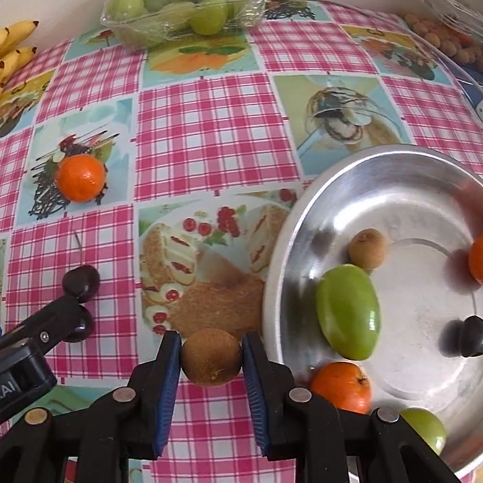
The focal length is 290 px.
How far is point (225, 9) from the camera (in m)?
0.23
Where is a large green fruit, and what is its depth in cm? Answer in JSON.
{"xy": [349, 311], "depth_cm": 14.4}
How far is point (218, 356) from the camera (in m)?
0.11
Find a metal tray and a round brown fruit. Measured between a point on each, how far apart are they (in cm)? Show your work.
Metal tray: pixel (418, 164), depth ≈ 16.6 cm
Round brown fruit: pixel (211, 356), depth ≈ 11.4 cm
Difference across the image ≈ 18.7 cm
Depth difference = 16.6 − 11.4 = 5.2 cm
Straight-line distance = √(difference across the image² + depth difference²) = √(18.7² + 5.2²) = 19.4 cm
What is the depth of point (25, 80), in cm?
30.3
